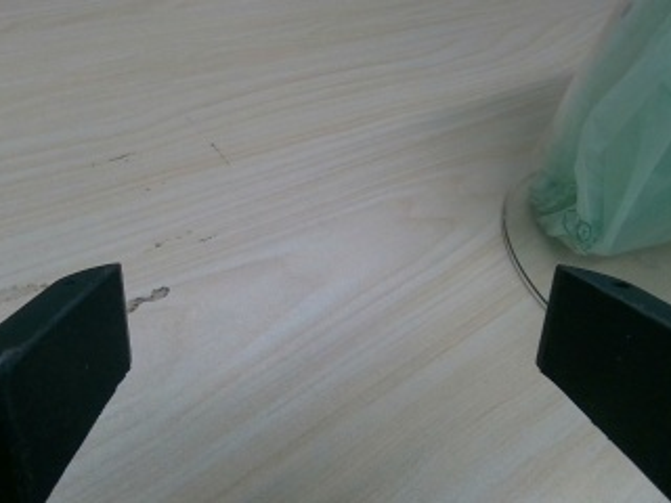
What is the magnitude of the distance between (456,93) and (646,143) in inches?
5.80

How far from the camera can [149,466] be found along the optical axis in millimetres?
131

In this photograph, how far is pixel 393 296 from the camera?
190mm

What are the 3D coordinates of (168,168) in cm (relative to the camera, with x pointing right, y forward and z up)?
(-8.0, 21.2, 4.0)

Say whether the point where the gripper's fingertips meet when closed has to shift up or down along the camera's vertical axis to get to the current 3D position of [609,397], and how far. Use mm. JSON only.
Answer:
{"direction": "down", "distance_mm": 17}

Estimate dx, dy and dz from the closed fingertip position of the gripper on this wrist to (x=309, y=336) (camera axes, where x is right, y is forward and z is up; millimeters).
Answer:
(-9, 57, -24)

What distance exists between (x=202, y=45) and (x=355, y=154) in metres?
0.14

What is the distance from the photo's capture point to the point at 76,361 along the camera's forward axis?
0.234ft

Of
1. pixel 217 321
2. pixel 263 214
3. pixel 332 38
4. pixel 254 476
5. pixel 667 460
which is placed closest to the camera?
pixel 667 460

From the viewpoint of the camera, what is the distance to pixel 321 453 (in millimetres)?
145

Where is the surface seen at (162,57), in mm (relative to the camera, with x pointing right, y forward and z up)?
(-108, 274, 121)

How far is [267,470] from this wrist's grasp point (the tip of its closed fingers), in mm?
67

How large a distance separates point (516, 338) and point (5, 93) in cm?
27.7

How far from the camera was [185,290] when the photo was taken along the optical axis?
172mm

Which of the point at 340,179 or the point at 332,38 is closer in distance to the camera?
the point at 340,179

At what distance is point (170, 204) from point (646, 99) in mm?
191

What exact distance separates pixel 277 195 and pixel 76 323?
149 mm

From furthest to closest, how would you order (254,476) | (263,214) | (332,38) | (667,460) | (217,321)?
(332,38)
(263,214)
(217,321)
(254,476)
(667,460)

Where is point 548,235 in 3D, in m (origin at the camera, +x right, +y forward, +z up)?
(0.102, 0.230, 0.008)

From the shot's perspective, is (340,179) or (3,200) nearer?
(3,200)

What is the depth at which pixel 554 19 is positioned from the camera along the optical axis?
425mm

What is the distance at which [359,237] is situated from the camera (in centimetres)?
20.7

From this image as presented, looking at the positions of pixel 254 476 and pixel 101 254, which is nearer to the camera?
pixel 254 476

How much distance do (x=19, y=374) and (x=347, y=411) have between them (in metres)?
0.11

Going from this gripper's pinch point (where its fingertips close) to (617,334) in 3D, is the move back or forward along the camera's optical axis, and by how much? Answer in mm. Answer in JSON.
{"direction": "back", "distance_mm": 37}

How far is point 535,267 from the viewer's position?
0.714ft

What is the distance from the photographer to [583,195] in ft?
0.66
